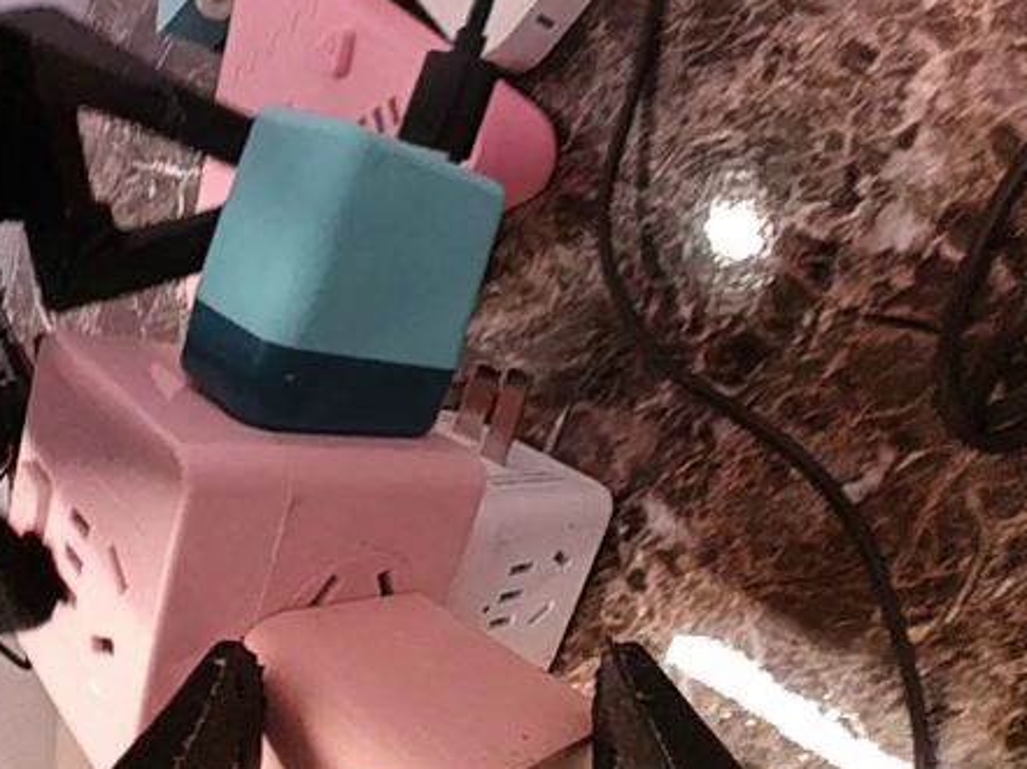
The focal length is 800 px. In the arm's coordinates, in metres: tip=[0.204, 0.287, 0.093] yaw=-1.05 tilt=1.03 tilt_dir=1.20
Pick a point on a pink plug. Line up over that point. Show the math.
Pink plug: pixel (450, 730)
Going straight down, the gripper lands at: (431, 682)
Error right in the picture ≈ 0.007 m
Error up in the picture ≈ -0.004 m
Picture right, in the arm's axes = (cos(yaw), sin(yaw)) = (cos(-1.05), sin(-1.05)) = (0.498, -0.867)
Picture up, in the arm's axes = (-sin(yaw), cos(yaw)) = (0.867, 0.498)
Move = error right × picture right + error up × picture up = 0.007 × (0.498, -0.867) + (-0.004) × (0.867, 0.498) = (0.000, -0.008) m
New position = tip + move = (0.204, 0.287) + (0.000, -0.008) = (0.204, 0.279) m
Length of the move = √(0.000² + (-0.008)²) = 0.008 m
Lined up before the move (within 0.02 m)? 0.008 < 0.02, so yes
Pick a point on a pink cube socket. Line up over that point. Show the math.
Pink cube socket: pixel (229, 497)
Going straight down, the gripper lands at: (431, 682)
Error right in the picture ≈ -0.014 m
Error up in the picture ≈ 0.024 m
Picture right, in the arm's axes = (cos(yaw), sin(yaw)) = (cos(-1.05), sin(-1.05)) = (0.498, -0.867)
Picture up, in the arm's axes = (-sin(yaw), cos(yaw)) = (0.867, 0.498)
Move = error right × picture right + error up × picture up = -0.014 × (0.498, -0.867) + 0.024 × (0.867, 0.498) = (0.014, 0.024) m
New position = tip + move = (0.204, 0.287) + (0.014, 0.024) = (0.218, 0.311) m
Length of the move = √(0.014² + 0.024²) = 0.028 m
Lined up before the move (within 0.02 m)? 0.028 ≥ 0.02, so no
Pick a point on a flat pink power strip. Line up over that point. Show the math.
Flat pink power strip: pixel (369, 66)
Going straight down, the gripper lands at: (431, 682)
Error right in the picture ≈ -0.076 m
Error up in the picture ≈ 0.141 m
Picture right, in the arm's axes = (cos(yaw), sin(yaw)) = (cos(-1.05), sin(-1.05)) = (0.498, -0.867)
Picture up, in the arm's axes = (-sin(yaw), cos(yaw)) = (0.867, 0.498)
Move = error right × picture right + error up × picture up = -0.076 × (0.498, -0.867) + 0.141 × (0.867, 0.498) = (0.084, 0.136) m
New position = tip + move = (0.204, 0.287) + (0.084, 0.136) = (0.288, 0.423) m
Length of the move = √(0.084² + 0.136²) = 0.160 m
Lined up before the move (within 0.02 m)? 0.160 ≥ 0.02, so no
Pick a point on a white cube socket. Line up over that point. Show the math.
White cube socket: pixel (525, 567)
Going straight down, the gripper lands at: (431, 682)
Error right in the picture ≈ -0.028 m (measured parallel to the ground, though from here the point appears right of the landing spot)
Error up in the picture ≈ 0.011 m
Picture right, in the arm's axes = (cos(yaw), sin(yaw)) = (cos(-1.05), sin(-1.05)) = (0.498, -0.867)
Picture up, in the arm's axes = (-sin(yaw), cos(yaw)) = (0.867, 0.498)
Move = error right × picture right + error up × picture up = -0.028 × (0.498, -0.867) + 0.011 × (0.867, 0.498) = (-0.004, 0.030) m
New position = tip + move = (0.204, 0.287) + (-0.004, 0.030) = (0.200, 0.317) m
Length of the move = √((-0.004)² + 0.030²) = 0.030 m
Lined up before the move (within 0.02 m)? 0.030 ≥ 0.02, so no
